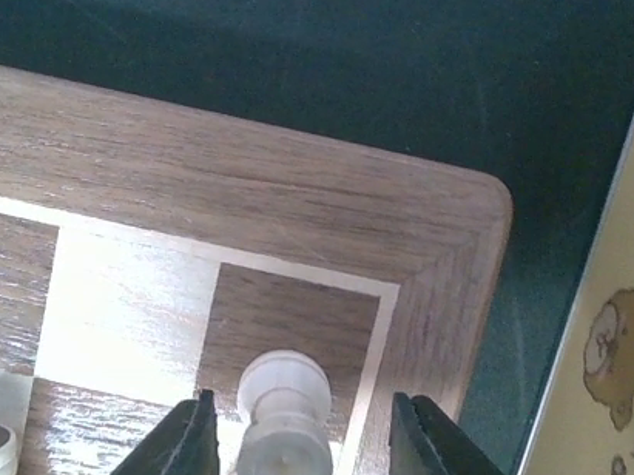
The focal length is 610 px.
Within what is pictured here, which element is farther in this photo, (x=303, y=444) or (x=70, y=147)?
(x=70, y=147)

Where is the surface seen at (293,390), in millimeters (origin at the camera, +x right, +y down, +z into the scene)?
(-4, 26, 102)

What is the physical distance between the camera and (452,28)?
13.2cm

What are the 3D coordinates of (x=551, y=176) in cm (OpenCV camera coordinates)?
(5.3, -1.4, 13.9)

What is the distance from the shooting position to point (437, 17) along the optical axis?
0.432 feet

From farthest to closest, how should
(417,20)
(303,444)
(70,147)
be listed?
1. (417,20)
2. (70,147)
3. (303,444)

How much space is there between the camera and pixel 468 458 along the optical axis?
7.0cm

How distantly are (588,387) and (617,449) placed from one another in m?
0.016

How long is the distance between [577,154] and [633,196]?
0.59 inches

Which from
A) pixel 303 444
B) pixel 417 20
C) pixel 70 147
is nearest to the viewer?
pixel 303 444

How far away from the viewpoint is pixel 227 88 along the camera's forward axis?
13.1cm

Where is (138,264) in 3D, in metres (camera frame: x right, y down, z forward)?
(-0.033, 0.005, 0.111)

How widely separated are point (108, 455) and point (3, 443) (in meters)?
0.019

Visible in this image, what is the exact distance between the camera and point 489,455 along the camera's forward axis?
149 mm

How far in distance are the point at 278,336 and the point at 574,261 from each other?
0.073 metres

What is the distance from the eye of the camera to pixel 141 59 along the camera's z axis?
0.129 meters

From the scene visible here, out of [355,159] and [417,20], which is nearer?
[355,159]

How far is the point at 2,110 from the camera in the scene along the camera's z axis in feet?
0.345

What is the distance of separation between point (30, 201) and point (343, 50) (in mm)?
72

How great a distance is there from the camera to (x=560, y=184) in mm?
139

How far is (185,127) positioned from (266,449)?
57 mm

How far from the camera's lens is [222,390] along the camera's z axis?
0.380 ft
